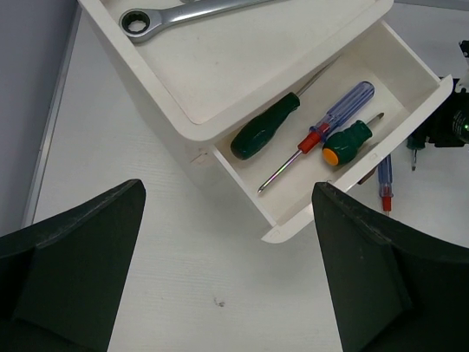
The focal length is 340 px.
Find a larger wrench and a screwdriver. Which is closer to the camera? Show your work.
Larger wrench: at (141, 24), depth ≈ 32.7 cm
Screwdriver: at (361, 94), depth ≈ 39.5 cm
Comparison: 32.7 < 39.5
Answer: larger wrench
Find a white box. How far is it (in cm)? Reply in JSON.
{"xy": [205, 76], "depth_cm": 31.9}
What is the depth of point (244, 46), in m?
0.33
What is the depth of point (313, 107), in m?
0.40
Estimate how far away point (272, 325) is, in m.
0.48
